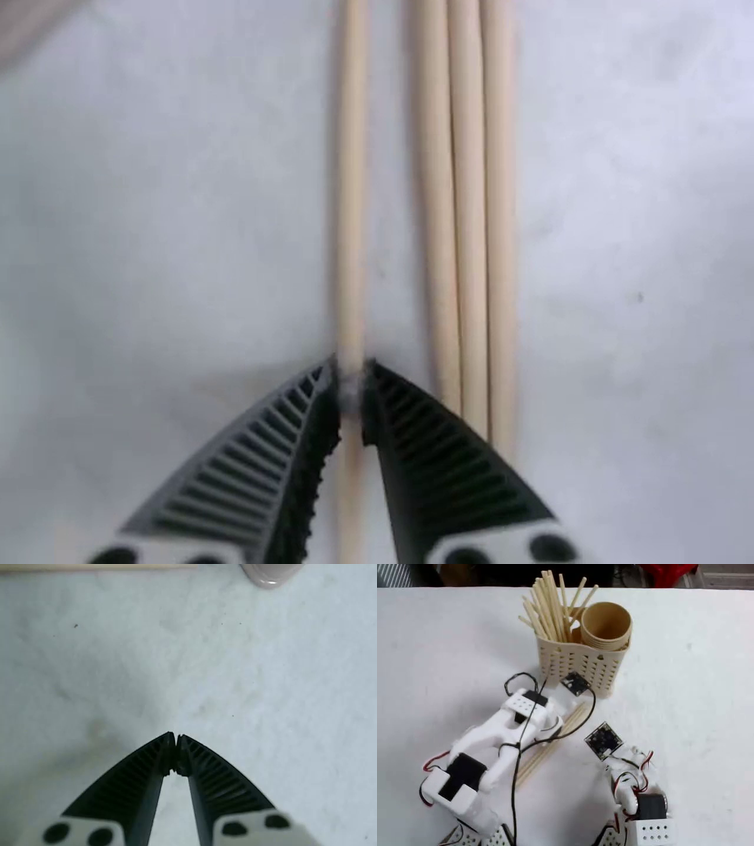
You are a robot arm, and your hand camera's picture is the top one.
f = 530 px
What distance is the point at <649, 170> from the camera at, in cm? Looks like 11.8 cm.
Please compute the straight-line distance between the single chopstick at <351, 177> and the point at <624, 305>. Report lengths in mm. Estimated: 70 mm.
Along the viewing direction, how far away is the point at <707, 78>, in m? About 0.112 m.
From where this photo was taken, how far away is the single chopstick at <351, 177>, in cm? Estimated at 11.9 cm.
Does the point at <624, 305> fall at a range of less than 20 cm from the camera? Yep
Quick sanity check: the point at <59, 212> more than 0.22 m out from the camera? Nope
